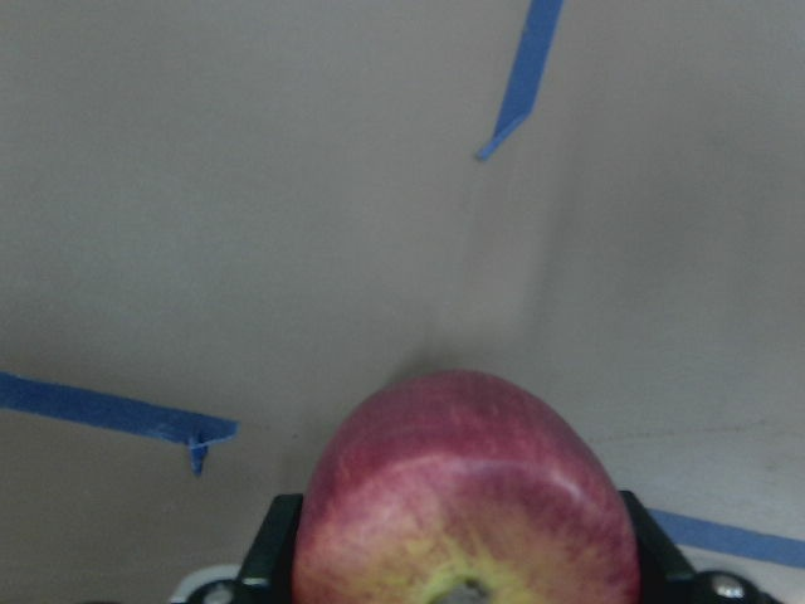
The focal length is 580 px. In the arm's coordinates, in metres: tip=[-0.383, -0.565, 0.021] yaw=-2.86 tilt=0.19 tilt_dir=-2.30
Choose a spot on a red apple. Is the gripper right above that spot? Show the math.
Red apple: pixel (457, 493)
Where the gripper would land: (451, 513)
Offset right in the image ≈ -0.009 m
Offset up in the image ≈ 0.020 m
Image right, in the arm's axes = (cos(yaw), sin(yaw)) = (cos(-2.86), sin(-2.86)) = (-0.961, -0.278)
Image up, in the arm's axes = (-sin(yaw), cos(yaw)) = (0.278, -0.961)
Move = offset right × image right + offset up × image up = -0.009 × (-0.961, -0.278) + 0.020 × (0.278, -0.961) = (0.014, -0.017) m
Target = tip + move = (-0.383, -0.565) + (0.014, -0.017) = (-0.369, -0.582) m
Distance to move = √(0.014² + (-0.017)²) = 0.022 m
Lined up (within 0.02 m)? 0.022 ≥ 0.02, so no
